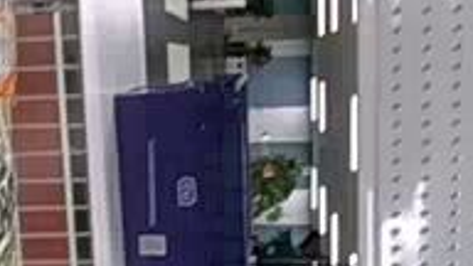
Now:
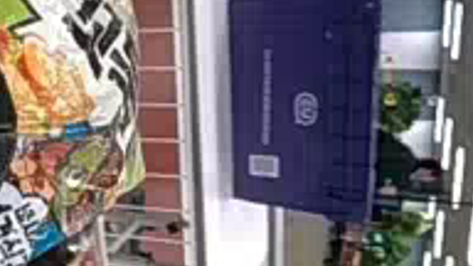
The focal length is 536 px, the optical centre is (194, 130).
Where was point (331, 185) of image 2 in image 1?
[213, 259]
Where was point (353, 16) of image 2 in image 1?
[222, 110]
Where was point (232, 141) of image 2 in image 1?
[123, 226]
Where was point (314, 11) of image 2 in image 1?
[188, 106]
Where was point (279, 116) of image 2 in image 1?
[164, 200]
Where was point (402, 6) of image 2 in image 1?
[274, 84]
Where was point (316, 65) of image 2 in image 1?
[194, 152]
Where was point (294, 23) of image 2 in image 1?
[173, 117]
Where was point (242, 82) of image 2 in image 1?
[130, 170]
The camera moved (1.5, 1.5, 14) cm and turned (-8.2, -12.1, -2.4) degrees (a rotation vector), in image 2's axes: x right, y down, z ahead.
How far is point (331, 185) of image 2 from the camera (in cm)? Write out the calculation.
In image 1: (213, 259)
Lens distortion: small
With the camera's turn undone = (213, 259) rotated by (8.2, 12.1, 2.4) degrees = (323, 185)
Disparity in x = 323 - 331 = -8 px, too small to triangulate
Estimated depth ≈ 122.3 cm
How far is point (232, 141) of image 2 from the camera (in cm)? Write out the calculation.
In image 1: (123, 226)
Lens distortion: small
With the camera's turn undone = (123, 226) rotated by (8.2, 12.1, 2.4) degrees = (235, 147)
Disparity in y = 147 - 141 = 6 px, too small to triangulate
Estimated depth ≈ 130.0 cm
